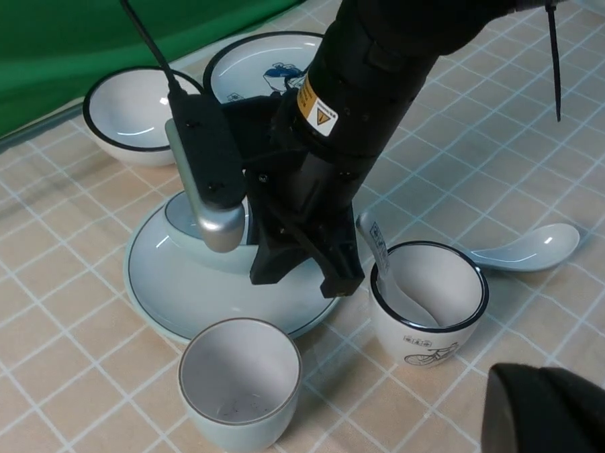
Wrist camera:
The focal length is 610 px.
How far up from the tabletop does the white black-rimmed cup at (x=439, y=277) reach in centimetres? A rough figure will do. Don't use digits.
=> Eight centimetres
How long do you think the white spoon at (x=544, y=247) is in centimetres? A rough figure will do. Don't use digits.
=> Eight centimetres
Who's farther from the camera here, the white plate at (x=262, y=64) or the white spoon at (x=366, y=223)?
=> The white plate
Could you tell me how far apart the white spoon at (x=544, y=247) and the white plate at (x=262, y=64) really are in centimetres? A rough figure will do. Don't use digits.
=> Thirty-seven centimetres
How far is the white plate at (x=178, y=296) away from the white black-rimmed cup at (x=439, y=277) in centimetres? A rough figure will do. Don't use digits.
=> Twenty centimetres
